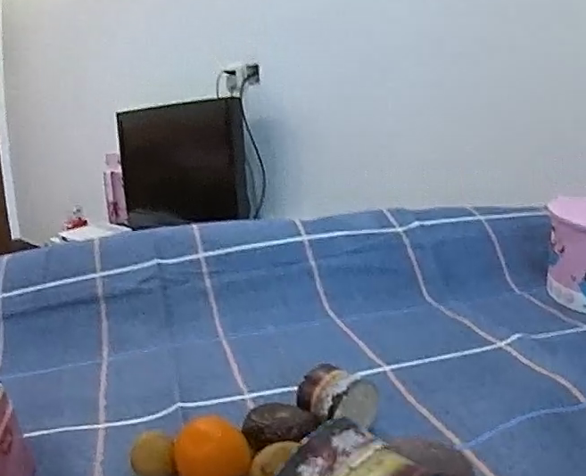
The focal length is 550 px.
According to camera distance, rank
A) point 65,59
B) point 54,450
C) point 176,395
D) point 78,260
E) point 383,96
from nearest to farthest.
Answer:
point 54,450 < point 176,395 < point 78,260 < point 383,96 < point 65,59

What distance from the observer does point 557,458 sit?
225 millimetres

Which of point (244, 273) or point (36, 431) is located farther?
point (244, 273)

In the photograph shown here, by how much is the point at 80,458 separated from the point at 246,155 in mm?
1632

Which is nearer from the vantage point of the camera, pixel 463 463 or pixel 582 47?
pixel 463 463

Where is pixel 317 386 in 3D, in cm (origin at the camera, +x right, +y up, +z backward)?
(1.2, -7.4, -26.7)

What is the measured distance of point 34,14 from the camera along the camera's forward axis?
10.397 feet

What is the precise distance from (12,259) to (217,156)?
133.8 cm

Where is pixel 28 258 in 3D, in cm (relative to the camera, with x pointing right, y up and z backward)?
(-23.3, -0.8, -44.2)

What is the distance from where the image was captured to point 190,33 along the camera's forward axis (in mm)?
1984

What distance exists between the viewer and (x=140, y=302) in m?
0.421

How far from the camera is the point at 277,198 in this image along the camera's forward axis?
179.8 cm

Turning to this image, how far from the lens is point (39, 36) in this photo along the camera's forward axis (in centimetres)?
312.9

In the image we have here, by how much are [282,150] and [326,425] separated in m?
1.665

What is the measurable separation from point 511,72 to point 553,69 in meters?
0.104

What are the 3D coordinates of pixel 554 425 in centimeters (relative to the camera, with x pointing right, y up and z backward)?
(13.8, -9.5, -25.1)

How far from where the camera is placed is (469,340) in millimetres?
367

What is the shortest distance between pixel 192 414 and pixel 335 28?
1.408 meters

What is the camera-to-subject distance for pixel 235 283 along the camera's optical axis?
0.443 m

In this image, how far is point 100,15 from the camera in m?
2.484

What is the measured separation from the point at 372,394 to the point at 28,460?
185 millimetres

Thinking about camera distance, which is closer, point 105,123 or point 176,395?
point 176,395

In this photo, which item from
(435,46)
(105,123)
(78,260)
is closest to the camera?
(78,260)
